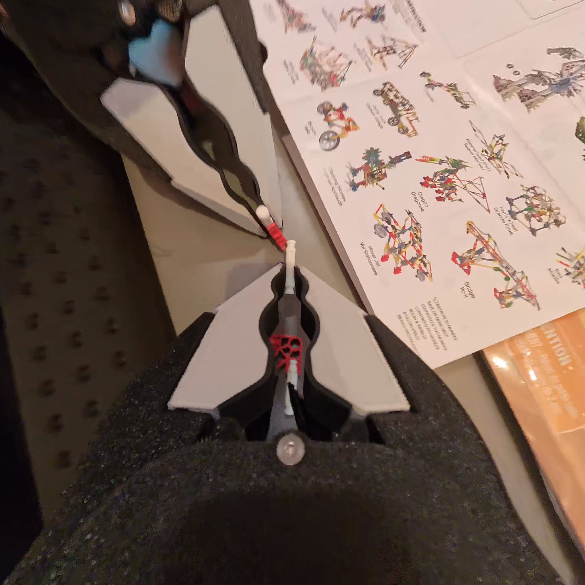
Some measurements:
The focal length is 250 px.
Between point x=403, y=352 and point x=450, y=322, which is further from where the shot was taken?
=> Point x=450, y=322
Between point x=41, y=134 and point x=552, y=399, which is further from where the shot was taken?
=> Point x=41, y=134
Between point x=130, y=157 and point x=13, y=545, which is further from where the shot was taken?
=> Point x=13, y=545
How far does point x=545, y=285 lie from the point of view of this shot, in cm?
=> Roughly 13.8 centimetres
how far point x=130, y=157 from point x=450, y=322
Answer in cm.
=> Roughly 19.1 centimetres
